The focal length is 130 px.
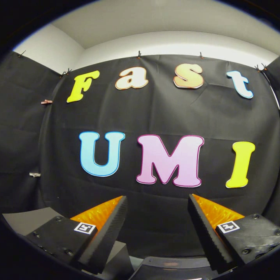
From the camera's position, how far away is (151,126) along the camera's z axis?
697 mm

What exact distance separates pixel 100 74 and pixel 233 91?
0.95m

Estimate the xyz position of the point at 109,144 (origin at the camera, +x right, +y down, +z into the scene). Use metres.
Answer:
(-0.183, 0.029, 0.746)

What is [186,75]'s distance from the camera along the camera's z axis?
669 millimetres

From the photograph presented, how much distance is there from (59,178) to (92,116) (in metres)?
0.61

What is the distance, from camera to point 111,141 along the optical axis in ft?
2.44

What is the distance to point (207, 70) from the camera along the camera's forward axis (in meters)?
0.64

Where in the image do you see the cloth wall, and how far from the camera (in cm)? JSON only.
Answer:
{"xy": [160, 113], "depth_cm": 69.2}

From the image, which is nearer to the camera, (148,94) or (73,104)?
(148,94)

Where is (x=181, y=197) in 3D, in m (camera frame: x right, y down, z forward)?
(0.215, 0.361, 0.604)

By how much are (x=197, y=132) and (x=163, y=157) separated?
0.777ft

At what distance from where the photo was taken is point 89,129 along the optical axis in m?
0.78

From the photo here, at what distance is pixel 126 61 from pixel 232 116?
0.86m

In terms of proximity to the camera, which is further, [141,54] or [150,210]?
[141,54]

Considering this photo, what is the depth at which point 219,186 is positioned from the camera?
0.56m

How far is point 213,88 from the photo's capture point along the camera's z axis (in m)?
0.62

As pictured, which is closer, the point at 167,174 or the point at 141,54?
the point at 167,174

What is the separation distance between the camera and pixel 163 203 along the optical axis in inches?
24.51
